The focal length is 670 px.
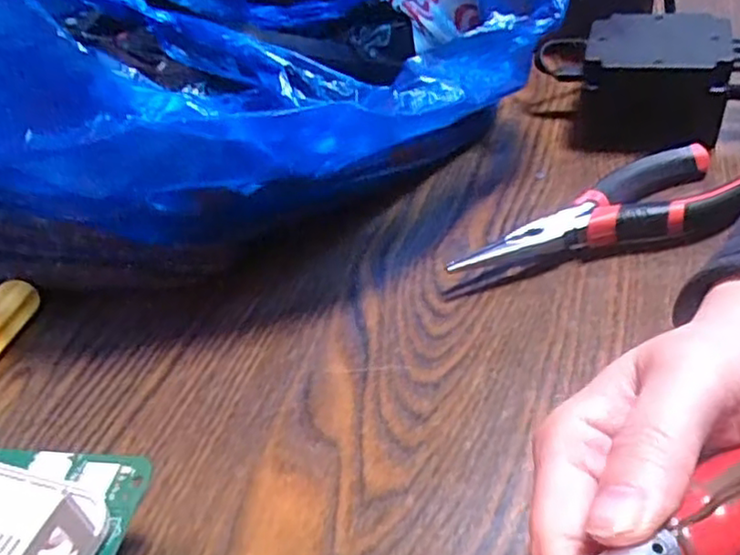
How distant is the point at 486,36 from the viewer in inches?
12.78

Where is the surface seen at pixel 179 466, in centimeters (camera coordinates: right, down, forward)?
(-7.4, 7.4, 26.6)

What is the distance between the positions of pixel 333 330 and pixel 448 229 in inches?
3.43

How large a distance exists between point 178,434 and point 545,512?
0.169 m

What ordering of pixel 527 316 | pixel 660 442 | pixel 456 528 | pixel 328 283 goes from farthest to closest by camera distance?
pixel 328 283 > pixel 527 316 > pixel 456 528 > pixel 660 442

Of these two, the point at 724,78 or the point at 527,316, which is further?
the point at 724,78

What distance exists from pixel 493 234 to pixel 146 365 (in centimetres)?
17.7

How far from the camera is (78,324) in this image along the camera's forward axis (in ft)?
1.094

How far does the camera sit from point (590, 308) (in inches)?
11.42

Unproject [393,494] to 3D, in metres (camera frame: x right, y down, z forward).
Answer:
(0.009, 0.078, 0.239)

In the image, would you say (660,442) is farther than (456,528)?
No

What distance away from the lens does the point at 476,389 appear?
0.267m

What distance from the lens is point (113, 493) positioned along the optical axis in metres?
0.221

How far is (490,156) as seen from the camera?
0.392 m

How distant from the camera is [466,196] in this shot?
1.209ft

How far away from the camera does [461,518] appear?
227 mm

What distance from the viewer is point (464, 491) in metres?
0.235

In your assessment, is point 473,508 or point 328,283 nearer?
point 473,508

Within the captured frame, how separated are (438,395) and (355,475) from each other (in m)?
0.046

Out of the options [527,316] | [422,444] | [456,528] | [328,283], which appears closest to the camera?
[456,528]

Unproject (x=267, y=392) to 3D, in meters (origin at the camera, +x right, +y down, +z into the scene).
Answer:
(-0.043, 0.049, 0.285)

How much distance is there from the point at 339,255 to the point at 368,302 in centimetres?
3.8

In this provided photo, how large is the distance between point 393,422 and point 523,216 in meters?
0.143
